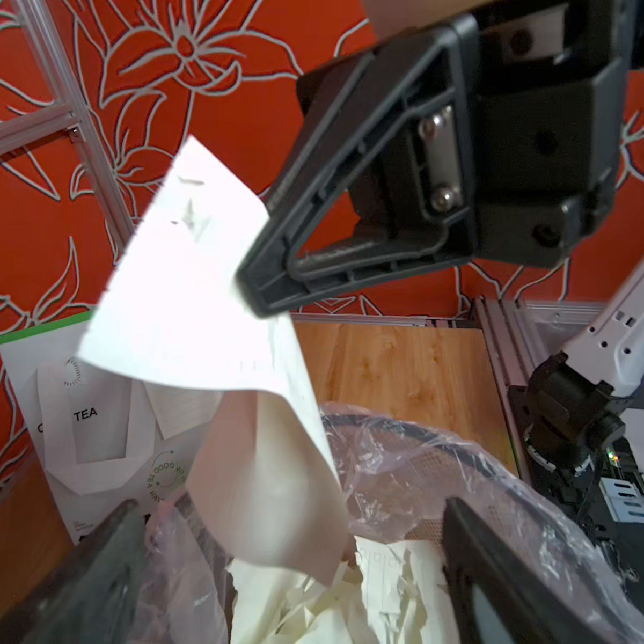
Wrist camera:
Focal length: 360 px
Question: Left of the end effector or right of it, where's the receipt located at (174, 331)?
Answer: Left

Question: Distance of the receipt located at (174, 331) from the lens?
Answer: 7.4 cm

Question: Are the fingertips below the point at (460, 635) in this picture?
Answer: No

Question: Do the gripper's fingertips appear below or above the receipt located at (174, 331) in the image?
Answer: Below

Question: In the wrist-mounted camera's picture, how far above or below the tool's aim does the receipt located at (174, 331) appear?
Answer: 5.1 cm up

